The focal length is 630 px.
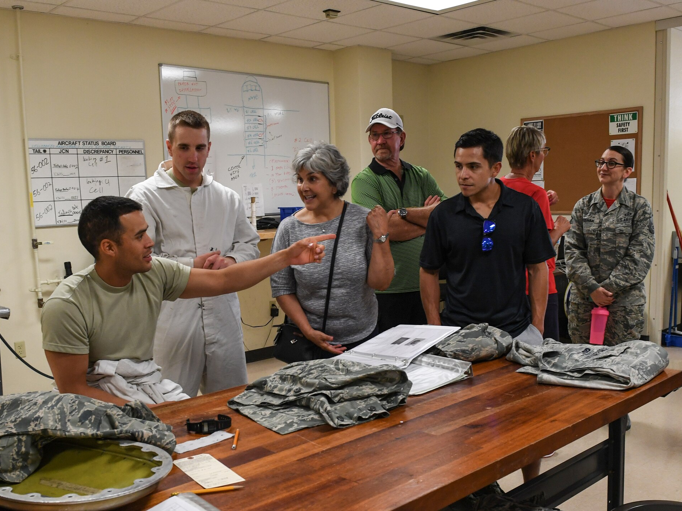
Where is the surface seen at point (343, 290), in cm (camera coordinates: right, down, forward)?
(1, 13, 238)

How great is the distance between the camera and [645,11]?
466 cm

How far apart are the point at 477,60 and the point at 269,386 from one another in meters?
5.34

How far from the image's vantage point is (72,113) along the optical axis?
14.1 ft

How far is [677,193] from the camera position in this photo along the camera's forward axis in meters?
5.37

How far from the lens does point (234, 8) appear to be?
13.8 feet

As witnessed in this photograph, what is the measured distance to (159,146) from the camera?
4.71m

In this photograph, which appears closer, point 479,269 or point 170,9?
point 479,269

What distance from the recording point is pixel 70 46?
426cm

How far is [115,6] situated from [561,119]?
3.80 meters

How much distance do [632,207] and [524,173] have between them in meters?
1.04

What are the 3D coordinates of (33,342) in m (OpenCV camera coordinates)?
(-2.09, 0.59, 4.26)

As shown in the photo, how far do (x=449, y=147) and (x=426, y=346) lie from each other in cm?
486

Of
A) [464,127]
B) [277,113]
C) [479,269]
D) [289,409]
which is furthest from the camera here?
[464,127]

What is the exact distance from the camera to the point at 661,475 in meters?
2.91

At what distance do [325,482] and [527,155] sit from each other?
90.3 inches

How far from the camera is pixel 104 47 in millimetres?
4415

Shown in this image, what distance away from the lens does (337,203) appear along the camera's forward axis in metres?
2.49

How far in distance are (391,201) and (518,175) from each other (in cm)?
70

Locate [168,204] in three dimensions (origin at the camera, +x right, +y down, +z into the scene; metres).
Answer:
(-0.69, -0.21, 2.53)

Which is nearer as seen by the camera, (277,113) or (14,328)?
(14,328)

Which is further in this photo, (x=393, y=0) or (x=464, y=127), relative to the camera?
(x=464, y=127)

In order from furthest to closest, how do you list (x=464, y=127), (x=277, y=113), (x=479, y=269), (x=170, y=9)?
(x=464, y=127) > (x=277, y=113) > (x=170, y=9) > (x=479, y=269)
